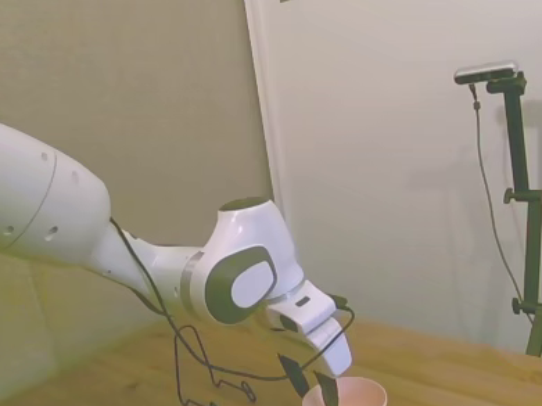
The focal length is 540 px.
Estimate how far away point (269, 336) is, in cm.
83.0
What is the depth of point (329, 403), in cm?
80.2
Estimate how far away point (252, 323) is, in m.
0.856
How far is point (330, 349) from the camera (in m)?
0.718
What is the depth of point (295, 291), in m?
0.740
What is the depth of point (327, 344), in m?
0.716
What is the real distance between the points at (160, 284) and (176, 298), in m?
0.036
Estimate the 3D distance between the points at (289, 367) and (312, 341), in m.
0.159
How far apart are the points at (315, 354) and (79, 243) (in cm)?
35.6
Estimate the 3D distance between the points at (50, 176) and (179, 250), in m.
0.245
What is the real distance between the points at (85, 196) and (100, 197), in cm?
1.9
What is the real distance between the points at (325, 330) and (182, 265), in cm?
20.4
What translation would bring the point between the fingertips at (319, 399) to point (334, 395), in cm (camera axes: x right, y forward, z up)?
2.2, -4.7, 2.1
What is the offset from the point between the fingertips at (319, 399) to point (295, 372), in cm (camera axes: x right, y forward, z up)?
-3.7, 0.9, 4.1
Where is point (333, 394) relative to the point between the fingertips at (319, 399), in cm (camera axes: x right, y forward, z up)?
2.0, -5.0, 2.4
